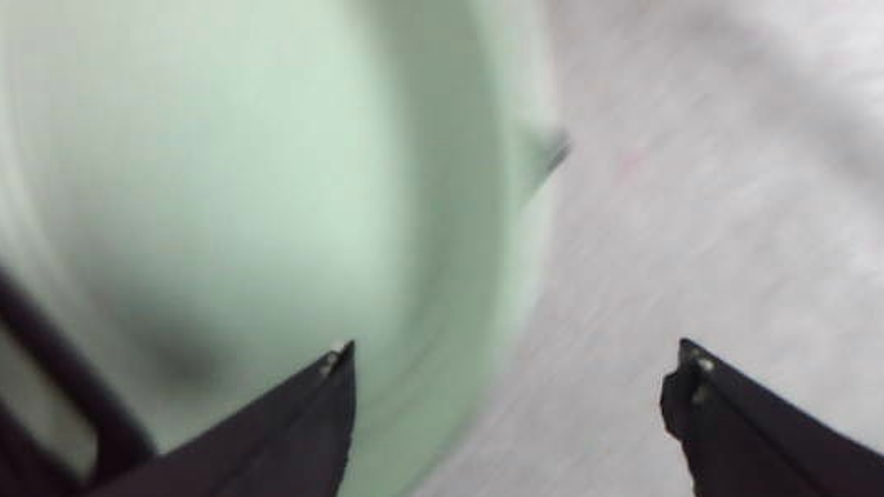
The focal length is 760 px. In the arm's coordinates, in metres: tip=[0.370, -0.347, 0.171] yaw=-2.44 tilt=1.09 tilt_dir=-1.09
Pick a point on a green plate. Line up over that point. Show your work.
Green plate: pixel (261, 105)
Spot straight below the gripper: (439, 459)
Error right in the image ≈ -0.055 m
Error up in the image ≈ 0.083 m
Image right, in the arm's axes = (cos(yaw), sin(yaw)) = (cos(-2.44), sin(-2.44)) = (-0.764, -0.645)
Image up, in the arm's axes = (-sin(yaw), cos(yaw)) = (0.645, -0.764)
Move = error right * image right + error up * image up = -0.055 * (-0.764, -0.645) + 0.083 * (0.645, -0.764) = (0.096, -0.028) m
Target = tip + move = (0.370, -0.347) + (0.096, -0.028) = (0.466, -0.375) m
Distance to move = sqrt(0.096^2 + (-0.028)^2) = 0.100 m
Lined up to begin with (within 0.02 m)? 0.100 >= 0.02, so no
